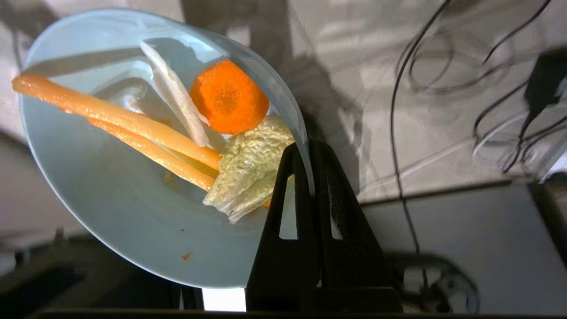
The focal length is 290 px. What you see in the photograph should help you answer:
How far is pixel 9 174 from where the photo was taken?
0.84 meters

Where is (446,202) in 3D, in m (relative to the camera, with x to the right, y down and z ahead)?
(0.484, 0.125, 0.855)

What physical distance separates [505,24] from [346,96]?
0.30 meters

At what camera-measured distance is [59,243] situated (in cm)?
36.6

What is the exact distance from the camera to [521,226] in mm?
736

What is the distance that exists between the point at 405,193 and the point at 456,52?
50.0cm

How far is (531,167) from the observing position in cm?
74.6

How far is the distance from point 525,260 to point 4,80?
4.548ft

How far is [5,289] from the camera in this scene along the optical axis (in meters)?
0.29

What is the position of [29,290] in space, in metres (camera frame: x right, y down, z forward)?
(-0.275, 0.138, 0.300)

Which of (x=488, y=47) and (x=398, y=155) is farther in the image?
(x=398, y=155)

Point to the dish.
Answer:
[111, 208]

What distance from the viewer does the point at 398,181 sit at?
2.854 ft

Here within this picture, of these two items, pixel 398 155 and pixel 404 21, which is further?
pixel 398 155

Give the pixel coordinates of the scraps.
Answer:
(186, 133)

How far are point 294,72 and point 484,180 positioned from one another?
643 mm

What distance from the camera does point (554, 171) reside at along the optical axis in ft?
2.35

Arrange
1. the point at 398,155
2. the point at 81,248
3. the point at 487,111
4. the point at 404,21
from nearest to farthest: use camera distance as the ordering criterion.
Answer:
the point at 81,248, the point at 404,21, the point at 487,111, the point at 398,155

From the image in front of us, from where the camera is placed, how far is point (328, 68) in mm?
588
